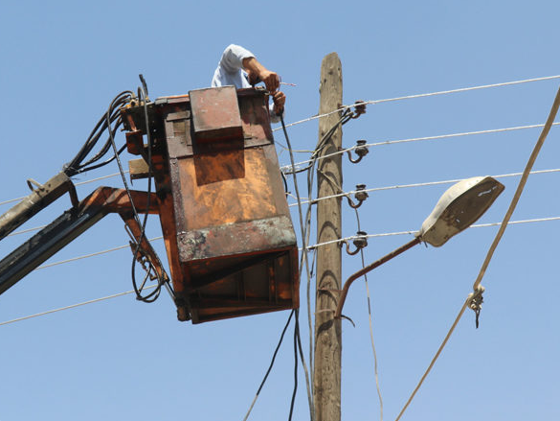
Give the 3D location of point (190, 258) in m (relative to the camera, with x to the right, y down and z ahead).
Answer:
(-0.57, 0.30, 5.82)

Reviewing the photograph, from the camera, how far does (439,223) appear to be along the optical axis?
6244mm

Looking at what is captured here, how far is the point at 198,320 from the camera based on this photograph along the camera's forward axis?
6711mm

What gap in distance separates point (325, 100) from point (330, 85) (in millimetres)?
148

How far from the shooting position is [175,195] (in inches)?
239

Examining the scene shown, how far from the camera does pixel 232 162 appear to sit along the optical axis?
6.23 meters

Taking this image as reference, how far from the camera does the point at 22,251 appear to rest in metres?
6.73

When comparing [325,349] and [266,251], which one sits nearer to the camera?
[266,251]

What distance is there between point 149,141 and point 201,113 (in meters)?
0.48

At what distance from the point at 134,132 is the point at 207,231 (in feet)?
4.29

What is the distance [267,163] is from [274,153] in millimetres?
96

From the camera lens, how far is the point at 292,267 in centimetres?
629

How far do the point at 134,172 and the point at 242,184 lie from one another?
1002mm

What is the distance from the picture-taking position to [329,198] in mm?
8099

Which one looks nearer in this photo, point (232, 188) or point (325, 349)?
point (232, 188)

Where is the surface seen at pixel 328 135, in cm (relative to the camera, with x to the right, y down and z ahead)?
(44, -68, 837)

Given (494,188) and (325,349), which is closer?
(494,188)

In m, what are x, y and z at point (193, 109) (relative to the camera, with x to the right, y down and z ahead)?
(-0.59, -0.69, 6.31)

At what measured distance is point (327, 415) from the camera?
7.23 metres

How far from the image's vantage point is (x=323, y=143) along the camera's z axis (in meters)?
8.36

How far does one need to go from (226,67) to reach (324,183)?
60.1 inches
